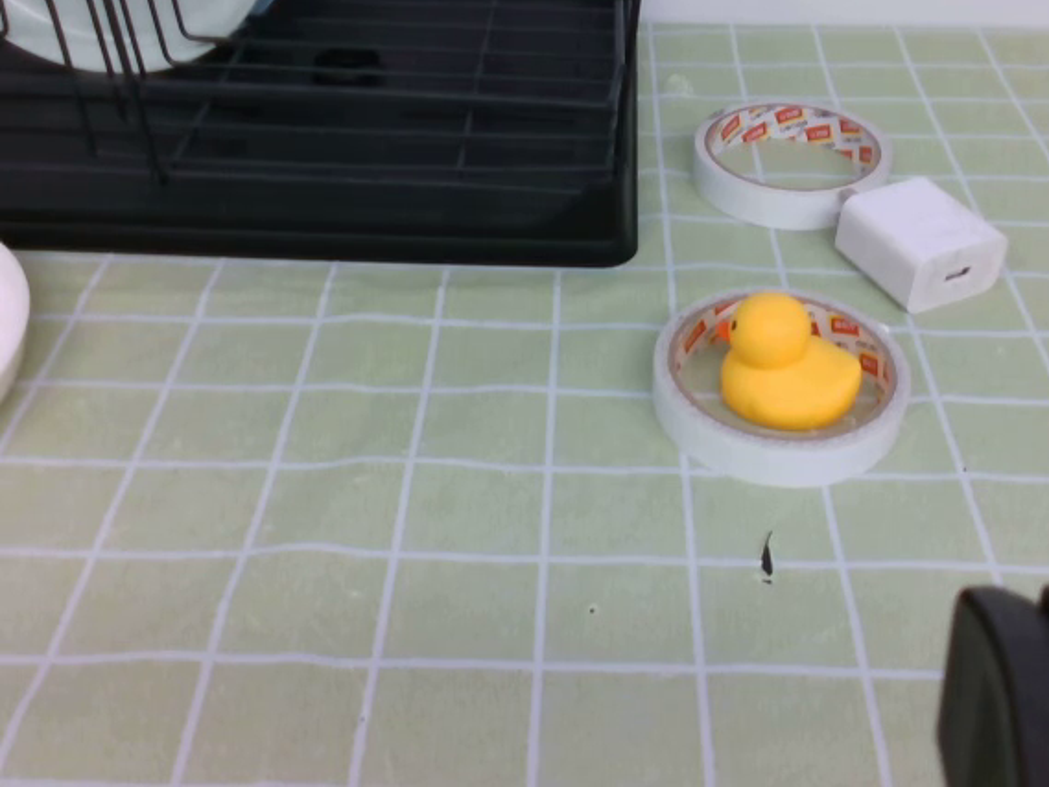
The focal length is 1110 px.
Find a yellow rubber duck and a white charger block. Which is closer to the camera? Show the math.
Yellow rubber duck: pixel (788, 362), depth ≈ 40.7 cm
White charger block: pixel (920, 242), depth ≈ 45.7 cm
Compare the depths: 40.7 < 45.7
Closer: yellow rubber duck
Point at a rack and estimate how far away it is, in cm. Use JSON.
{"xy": [332, 104], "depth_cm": 52.8}
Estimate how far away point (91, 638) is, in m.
0.342
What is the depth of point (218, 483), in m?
0.390
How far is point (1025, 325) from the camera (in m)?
0.467
